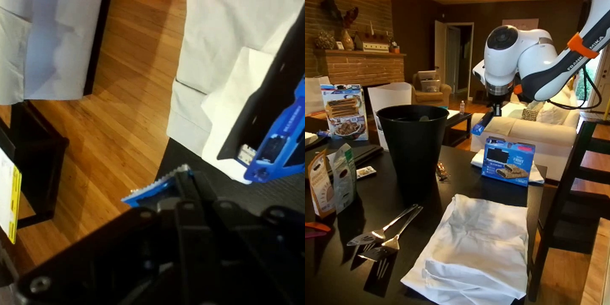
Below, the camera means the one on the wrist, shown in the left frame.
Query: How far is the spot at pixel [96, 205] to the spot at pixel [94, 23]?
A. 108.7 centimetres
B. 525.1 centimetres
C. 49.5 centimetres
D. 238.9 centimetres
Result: A
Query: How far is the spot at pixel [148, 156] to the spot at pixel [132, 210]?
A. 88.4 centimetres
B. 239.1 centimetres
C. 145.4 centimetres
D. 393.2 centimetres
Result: C
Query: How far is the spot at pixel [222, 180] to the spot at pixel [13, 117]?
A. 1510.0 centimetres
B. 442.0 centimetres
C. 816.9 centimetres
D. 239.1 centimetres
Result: D
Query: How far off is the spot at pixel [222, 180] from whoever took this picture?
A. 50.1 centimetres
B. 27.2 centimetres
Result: A
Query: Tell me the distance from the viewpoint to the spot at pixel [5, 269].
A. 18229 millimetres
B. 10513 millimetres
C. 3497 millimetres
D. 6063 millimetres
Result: C
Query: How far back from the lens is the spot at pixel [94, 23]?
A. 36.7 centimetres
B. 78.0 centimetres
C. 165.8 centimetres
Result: C
